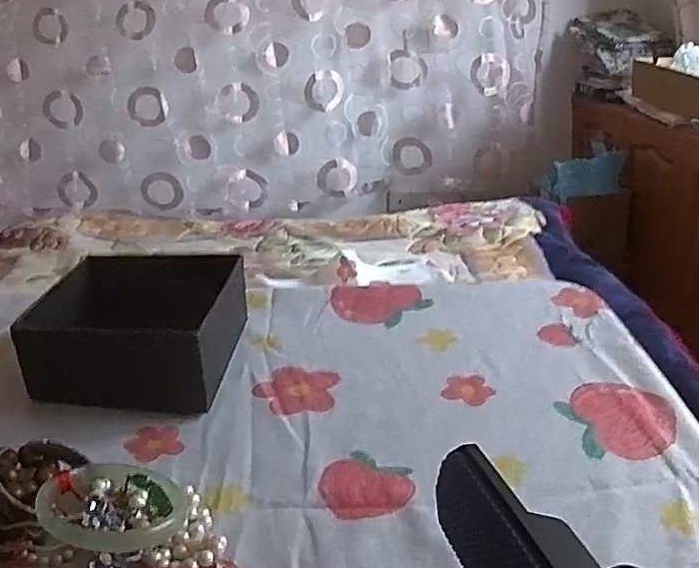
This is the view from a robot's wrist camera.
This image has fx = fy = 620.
The spot at pixel <532, 549> lies at roughly 78 millimetres from the camera.
The distance between the camera and the spot at pixel <275, 129> comes out to 2162 millimetres.
The distance from the camera to the spot at pixel <206, 483> is 307 millimetres.
Looking at the spot at pixel <328, 274> and the spot at pixel <30, 524>, the camera sits closer to the spot at pixel <30, 524>.
The scene depth at the spot at pixel <626, 19> is 2058 millimetres.
